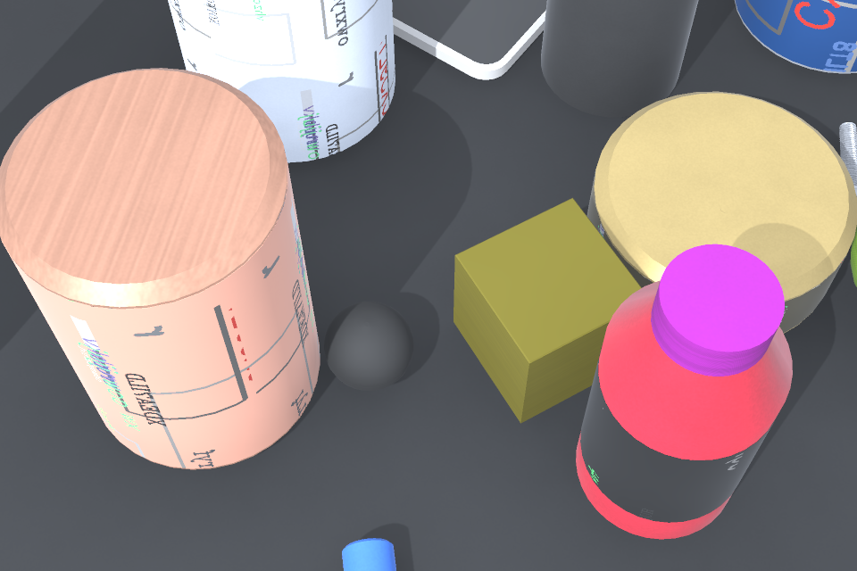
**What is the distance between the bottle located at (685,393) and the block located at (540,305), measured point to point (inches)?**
Approx. 2.8 inches.

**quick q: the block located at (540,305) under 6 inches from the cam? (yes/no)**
No.

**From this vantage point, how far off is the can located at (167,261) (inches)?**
Approx. 11.6 inches.

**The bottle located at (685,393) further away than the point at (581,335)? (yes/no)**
No.

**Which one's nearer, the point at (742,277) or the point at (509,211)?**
The point at (742,277).

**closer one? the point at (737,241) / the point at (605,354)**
The point at (605,354).

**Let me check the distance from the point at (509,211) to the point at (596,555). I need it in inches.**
Approx. 5.0 inches.

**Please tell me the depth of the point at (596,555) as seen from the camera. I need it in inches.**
Approx. 14.6 inches.

